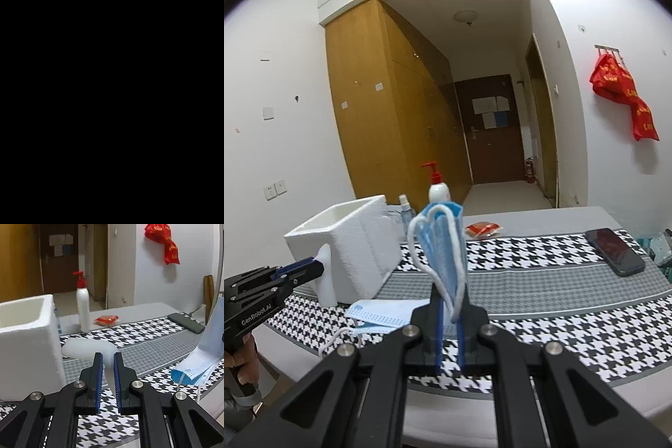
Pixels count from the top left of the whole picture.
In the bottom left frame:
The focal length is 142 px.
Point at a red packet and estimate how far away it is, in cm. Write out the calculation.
Location: (106, 320)
Opposite edges: (94, 321), (118, 321)
Apparent size = 118 - 94 = 24 px
Physical size: about 8.8 cm
Distance = focal length * physical size / apparent size = 142 * 8.8 / 24 = 52.1 cm
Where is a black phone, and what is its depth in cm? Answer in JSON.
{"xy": [186, 322], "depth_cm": 51.0}
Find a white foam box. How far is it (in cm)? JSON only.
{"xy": [14, 344], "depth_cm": 17.0}
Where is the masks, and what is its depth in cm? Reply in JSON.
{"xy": [215, 335], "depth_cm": 15.6}
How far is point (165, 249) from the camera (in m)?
1.410
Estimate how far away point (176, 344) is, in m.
0.403
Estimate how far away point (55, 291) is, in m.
3.755
